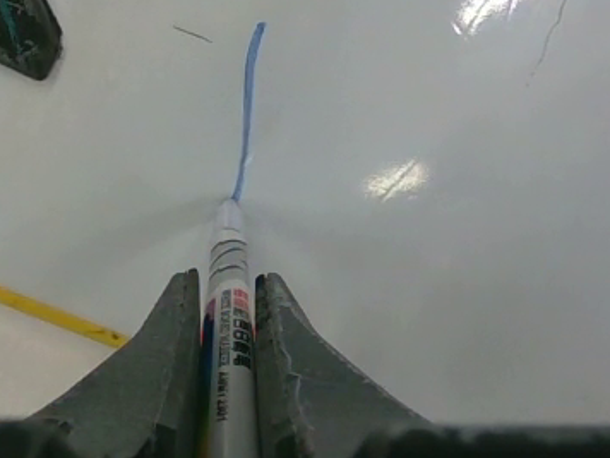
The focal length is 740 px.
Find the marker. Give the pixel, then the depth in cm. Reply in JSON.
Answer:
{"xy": [227, 373], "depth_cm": 11.4}

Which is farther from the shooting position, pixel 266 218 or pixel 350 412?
pixel 266 218

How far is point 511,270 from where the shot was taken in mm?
224

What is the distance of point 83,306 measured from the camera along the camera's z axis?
0.245m

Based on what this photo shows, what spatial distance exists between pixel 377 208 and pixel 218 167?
0.049 m

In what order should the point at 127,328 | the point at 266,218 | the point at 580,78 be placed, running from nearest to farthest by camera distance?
the point at 580,78 → the point at 266,218 → the point at 127,328

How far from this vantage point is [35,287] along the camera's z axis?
9.58 inches

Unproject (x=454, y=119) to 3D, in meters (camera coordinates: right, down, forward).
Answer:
(0.041, -0.030, 0.207)

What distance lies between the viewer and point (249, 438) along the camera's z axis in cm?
9.9

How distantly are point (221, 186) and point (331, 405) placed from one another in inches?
5.73

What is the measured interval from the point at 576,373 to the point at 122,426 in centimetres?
19.0

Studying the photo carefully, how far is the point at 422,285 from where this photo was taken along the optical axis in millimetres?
229

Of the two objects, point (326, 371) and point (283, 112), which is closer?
point (326, 371)

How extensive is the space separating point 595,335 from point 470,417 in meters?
0.047

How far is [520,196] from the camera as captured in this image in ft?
0.704

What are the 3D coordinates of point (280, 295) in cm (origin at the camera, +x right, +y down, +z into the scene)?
(-0.5, 1.1, 12.8)

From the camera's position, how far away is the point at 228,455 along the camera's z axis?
0.307ft

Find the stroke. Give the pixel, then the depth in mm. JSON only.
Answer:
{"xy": [249, 107], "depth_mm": 211}

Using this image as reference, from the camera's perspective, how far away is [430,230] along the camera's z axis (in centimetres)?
22.2
